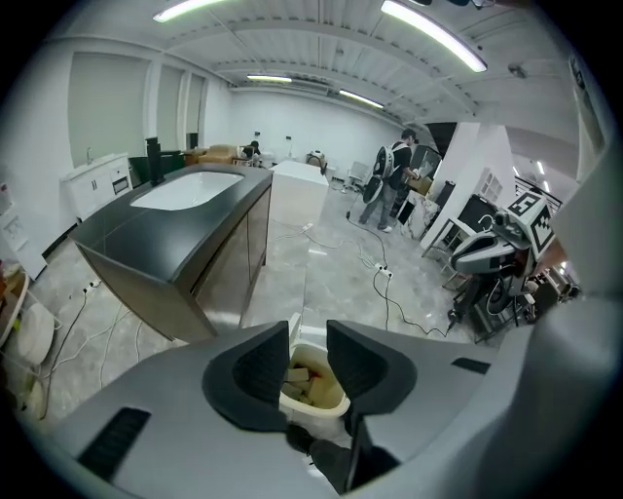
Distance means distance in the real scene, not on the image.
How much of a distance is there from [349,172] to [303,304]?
13.780 feet

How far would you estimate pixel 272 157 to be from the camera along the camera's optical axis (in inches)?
168.89

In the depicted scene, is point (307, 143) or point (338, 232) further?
point (307, 143)

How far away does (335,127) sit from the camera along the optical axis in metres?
3.811

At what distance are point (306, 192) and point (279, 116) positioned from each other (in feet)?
13.834

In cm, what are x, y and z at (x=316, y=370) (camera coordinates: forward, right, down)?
(60.8, 4.9, 58.9)

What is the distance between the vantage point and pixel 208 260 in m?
0.279

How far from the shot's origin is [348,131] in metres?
3.857

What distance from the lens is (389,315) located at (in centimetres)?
110.3

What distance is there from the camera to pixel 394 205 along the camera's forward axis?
3.150 meters

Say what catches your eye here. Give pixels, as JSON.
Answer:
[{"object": "bin", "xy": [314, 390]}]

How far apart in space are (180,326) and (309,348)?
426 millimetres

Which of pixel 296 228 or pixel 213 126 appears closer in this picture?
pixel 296 228

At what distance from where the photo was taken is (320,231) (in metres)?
1.875

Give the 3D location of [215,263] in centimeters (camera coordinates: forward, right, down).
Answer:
(31.7, -21.7, 2.9)

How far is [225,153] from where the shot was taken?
260.4 centimetres

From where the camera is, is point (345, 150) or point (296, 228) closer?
point (296, 228)

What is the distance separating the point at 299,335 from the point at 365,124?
5.746 metres
